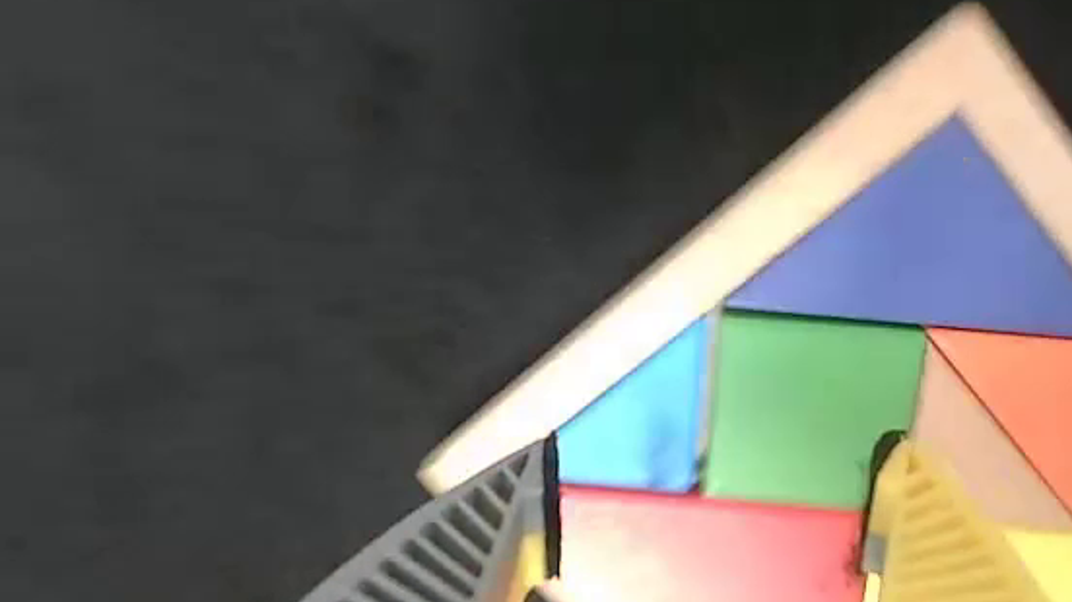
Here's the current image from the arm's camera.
I want to know how far the tan triangle at (956,426) is from the blue triangle at (938,245). Report lengths in centimetres.
3.4
What's the actual width across the green square? Report lengths in centimetres.
3.4
